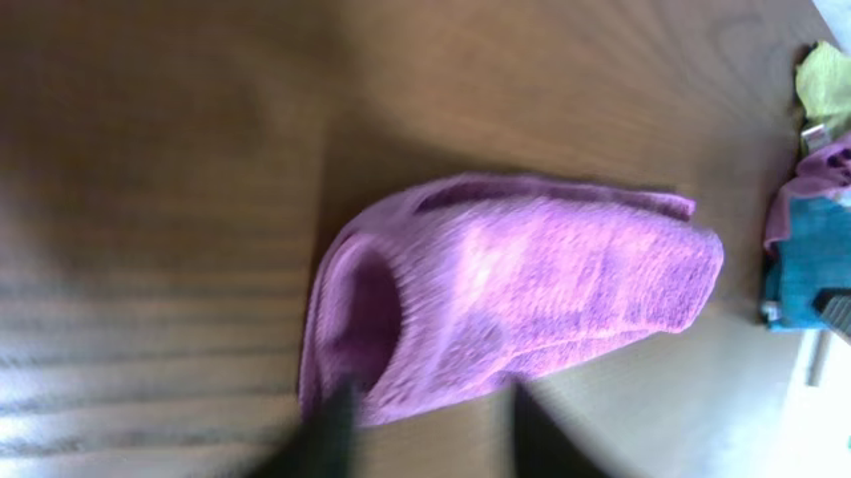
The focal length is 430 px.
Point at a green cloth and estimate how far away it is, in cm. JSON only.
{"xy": [822, 79], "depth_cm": 49.3}
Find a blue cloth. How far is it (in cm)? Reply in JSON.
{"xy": [814, 267], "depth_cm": 48.6}
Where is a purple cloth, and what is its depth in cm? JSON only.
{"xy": [497, 276], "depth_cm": 19.1}
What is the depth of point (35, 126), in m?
0.107
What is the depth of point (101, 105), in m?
0.114
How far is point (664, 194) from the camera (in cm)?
31.5
